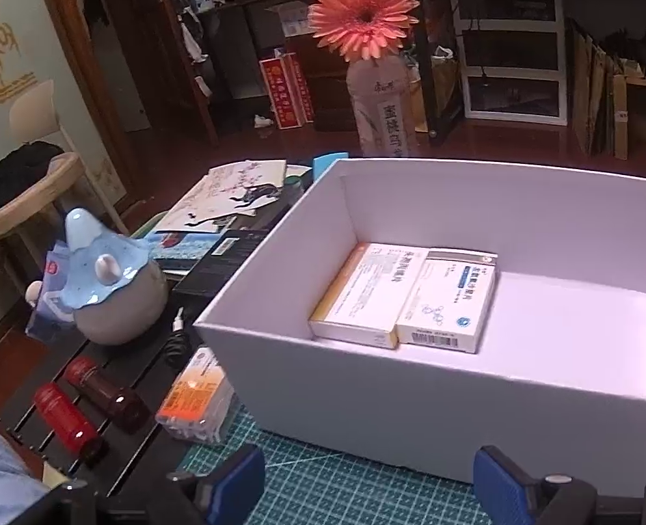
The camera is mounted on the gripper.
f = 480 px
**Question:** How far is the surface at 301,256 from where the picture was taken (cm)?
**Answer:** ~37.9 cm.

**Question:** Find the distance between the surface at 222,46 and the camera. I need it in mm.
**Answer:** ~2576 mm.

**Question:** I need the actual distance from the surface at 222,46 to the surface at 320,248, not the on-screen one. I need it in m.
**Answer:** ~2.577 m.

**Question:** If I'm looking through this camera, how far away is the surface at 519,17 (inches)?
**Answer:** ~63.8 in.

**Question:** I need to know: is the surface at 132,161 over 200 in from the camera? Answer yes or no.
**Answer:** No.

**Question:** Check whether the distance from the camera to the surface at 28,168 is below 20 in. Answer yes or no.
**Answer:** No.

